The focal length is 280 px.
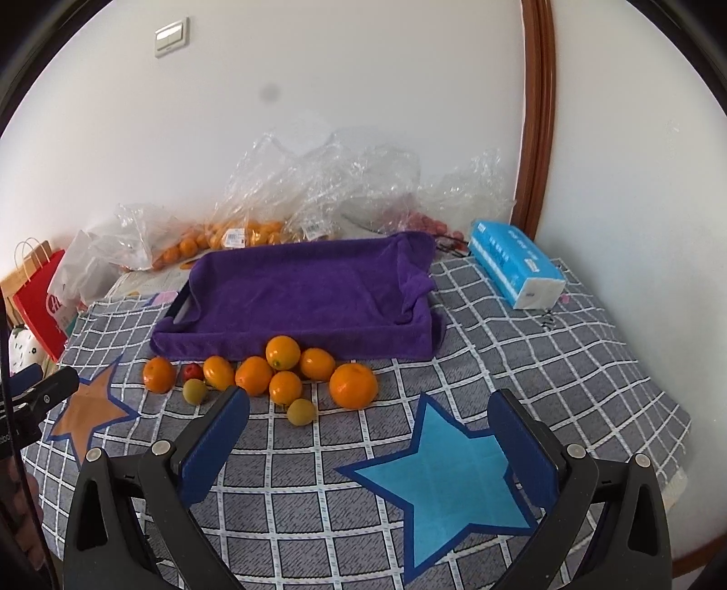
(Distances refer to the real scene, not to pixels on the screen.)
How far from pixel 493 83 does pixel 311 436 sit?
0.710 meters

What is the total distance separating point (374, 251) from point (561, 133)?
1.631 feet

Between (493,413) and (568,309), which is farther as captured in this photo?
(568,309)

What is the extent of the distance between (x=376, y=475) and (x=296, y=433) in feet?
0.261

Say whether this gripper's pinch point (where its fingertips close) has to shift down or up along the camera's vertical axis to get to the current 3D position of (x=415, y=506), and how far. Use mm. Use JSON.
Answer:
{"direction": "down", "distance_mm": 112}

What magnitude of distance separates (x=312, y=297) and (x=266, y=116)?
0.392m

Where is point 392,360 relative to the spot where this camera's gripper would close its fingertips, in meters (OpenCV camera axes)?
(0.023, 0.017, 0.158)

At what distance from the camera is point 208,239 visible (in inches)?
19.35

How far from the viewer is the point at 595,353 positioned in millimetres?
268

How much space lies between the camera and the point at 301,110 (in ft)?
1.426

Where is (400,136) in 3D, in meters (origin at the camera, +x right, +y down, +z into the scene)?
(0.064, -0.352, 0.491)

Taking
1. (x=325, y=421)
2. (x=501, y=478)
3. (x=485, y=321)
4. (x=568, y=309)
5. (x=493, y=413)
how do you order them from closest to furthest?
(x=493, y=413) < (x=501, y=478) < (x=325, y=421) < (x=485, y=321) < (x=568, y=309)

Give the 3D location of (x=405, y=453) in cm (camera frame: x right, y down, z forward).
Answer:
(3.0, 11.8, 20.8)

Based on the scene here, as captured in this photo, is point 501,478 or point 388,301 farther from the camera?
point 388,301

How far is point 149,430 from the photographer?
19.9 centimetres

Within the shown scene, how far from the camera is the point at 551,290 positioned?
0.327 meters

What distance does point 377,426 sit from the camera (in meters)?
0.230

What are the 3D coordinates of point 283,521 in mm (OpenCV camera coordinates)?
(-64, 160, 158)

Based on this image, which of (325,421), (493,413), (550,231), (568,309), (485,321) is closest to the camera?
(493,413)

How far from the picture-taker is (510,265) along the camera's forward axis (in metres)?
0.340

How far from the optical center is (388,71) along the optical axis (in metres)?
0.399

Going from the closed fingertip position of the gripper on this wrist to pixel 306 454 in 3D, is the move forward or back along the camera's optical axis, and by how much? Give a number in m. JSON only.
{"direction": "forward", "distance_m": 0.077}

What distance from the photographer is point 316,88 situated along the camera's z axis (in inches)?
16.14

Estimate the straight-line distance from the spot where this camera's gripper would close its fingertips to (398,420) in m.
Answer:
0.125

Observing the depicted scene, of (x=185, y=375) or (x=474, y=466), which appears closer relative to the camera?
(x=474, y=466)

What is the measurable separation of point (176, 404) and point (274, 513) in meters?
0.158

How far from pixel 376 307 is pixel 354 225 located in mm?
192
